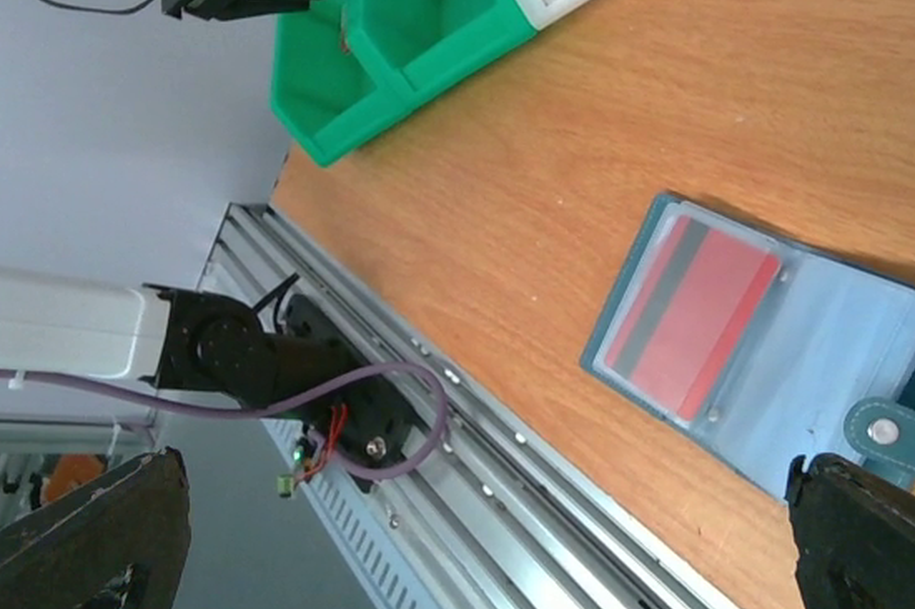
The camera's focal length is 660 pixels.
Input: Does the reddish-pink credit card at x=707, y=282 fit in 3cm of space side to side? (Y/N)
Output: N
